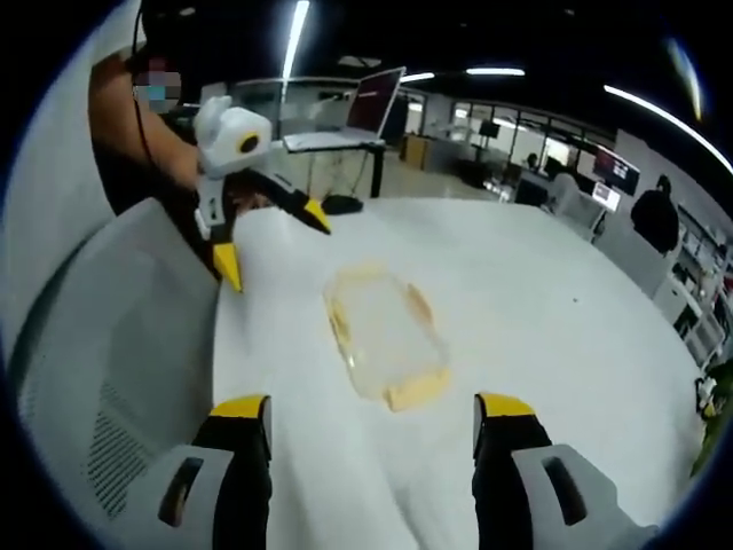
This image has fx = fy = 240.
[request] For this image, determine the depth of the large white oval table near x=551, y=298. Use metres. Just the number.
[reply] 0.353
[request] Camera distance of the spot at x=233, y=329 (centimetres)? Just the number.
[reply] 25.0
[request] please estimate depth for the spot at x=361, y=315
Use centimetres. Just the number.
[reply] 29.0
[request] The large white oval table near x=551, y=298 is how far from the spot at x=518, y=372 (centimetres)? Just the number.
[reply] 21.4
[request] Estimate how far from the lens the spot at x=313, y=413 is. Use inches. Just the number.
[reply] 7.4
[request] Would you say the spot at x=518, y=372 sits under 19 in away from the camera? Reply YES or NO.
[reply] YES
